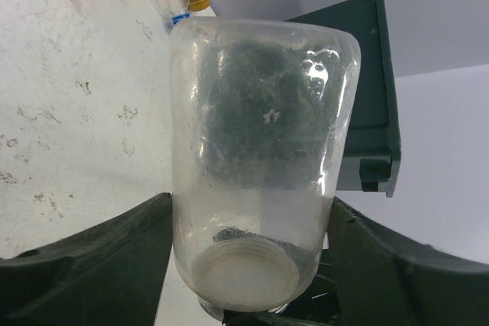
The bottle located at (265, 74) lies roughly 6.7 cm from the fingertips.
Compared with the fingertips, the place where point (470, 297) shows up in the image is lower.
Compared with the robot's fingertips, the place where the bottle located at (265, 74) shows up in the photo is higher.
